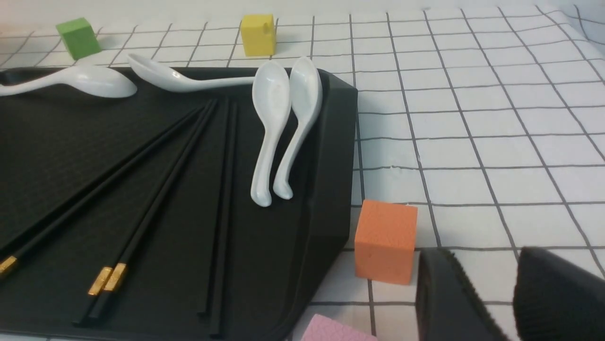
- How far off is the tray at (325, 156) from the orange cube at (384, 241)?
- 10.8 cm.
- Which would the camera see as farther away: the tray at (325, 156) or the orange cube at (384, 241)?
- The tray.
- Estimate the distance between the camera and pixel (92, 183).
- 39.1 cm.
